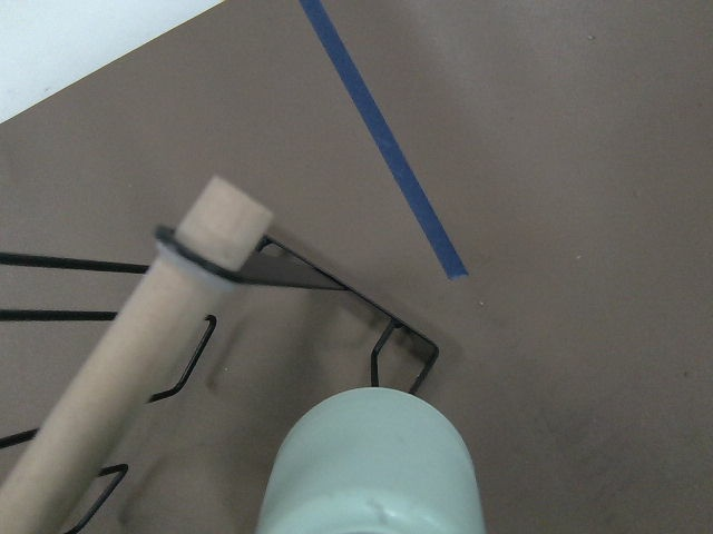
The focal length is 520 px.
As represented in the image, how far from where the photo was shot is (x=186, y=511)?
0.271m

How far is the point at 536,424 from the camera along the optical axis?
264mm

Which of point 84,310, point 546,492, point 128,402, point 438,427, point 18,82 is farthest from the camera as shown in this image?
point 18,82

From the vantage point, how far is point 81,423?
95mm

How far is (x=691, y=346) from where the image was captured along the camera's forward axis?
0.855 ft

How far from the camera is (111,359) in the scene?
0.312ft

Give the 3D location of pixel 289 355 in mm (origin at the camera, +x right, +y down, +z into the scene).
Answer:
(-36, 45, 273)

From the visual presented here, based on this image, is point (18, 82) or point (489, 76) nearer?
point (489, 76)

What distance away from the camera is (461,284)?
0.271 metres

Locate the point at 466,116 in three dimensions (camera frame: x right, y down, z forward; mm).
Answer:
(58, -82, 276)

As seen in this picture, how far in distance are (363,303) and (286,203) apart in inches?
2.69

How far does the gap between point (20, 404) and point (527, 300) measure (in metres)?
0.277

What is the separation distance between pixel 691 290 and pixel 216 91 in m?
0.271

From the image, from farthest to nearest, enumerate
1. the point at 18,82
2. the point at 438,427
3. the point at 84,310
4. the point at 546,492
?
the point at 18,82 → the point at 84,310 → the point at 546,492 → the point at 438,427

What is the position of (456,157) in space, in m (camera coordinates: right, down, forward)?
(0.053, -0.060, 0.275)

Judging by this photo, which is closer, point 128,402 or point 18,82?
point 128,402

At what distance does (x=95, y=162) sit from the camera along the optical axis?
28.9 centimetres

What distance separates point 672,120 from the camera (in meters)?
0.268

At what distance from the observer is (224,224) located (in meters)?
0.096

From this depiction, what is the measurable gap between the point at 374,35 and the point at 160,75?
0.121m

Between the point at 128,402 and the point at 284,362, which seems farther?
the point at 284,362

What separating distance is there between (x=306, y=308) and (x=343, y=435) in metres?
0.135

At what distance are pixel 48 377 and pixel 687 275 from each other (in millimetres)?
341
